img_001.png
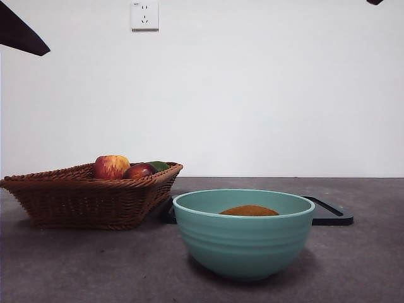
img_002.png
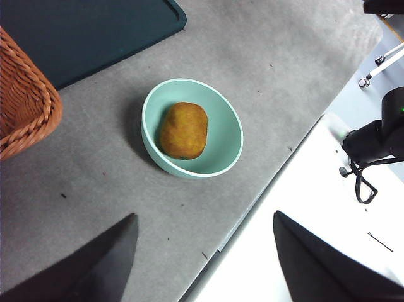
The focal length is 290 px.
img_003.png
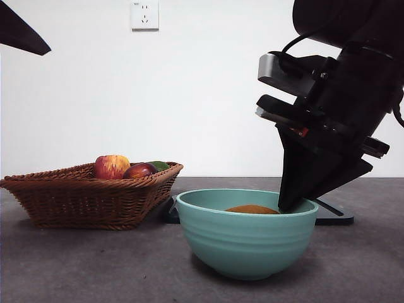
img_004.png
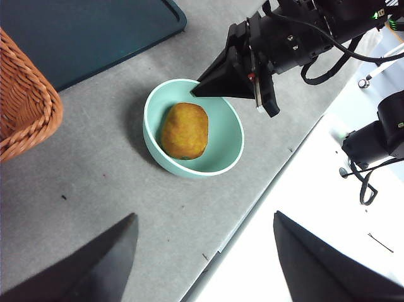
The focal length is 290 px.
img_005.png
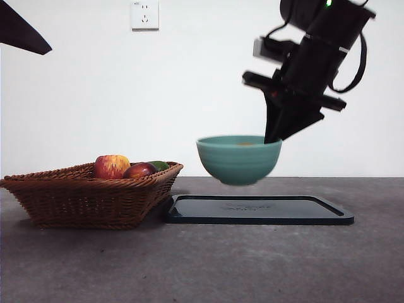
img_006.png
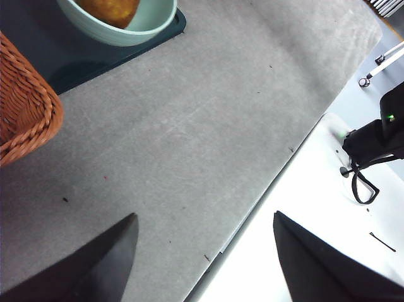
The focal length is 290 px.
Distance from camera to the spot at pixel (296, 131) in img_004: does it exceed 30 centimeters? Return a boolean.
True

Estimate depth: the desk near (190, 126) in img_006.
About 37.8 centimeters.

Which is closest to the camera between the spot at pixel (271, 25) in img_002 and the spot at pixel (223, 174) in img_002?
The spot at pixel (223, 174) in img_002.

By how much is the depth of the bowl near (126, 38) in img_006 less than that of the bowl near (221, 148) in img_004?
5.9 centimeters.

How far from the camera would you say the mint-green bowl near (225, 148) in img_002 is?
About 34.4 centimeters.

